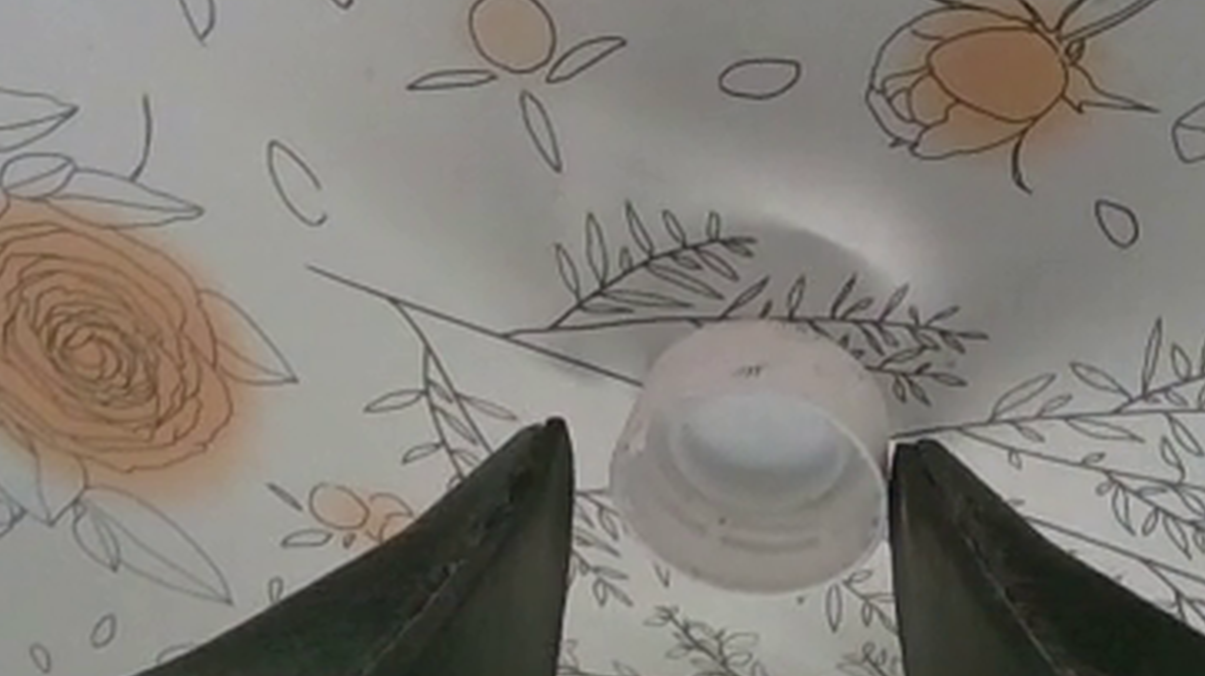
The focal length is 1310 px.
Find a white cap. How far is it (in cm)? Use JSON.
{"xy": [747, 467], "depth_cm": 14.7}
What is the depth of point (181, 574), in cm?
18.8
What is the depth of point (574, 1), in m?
0.131
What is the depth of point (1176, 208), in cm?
13.4
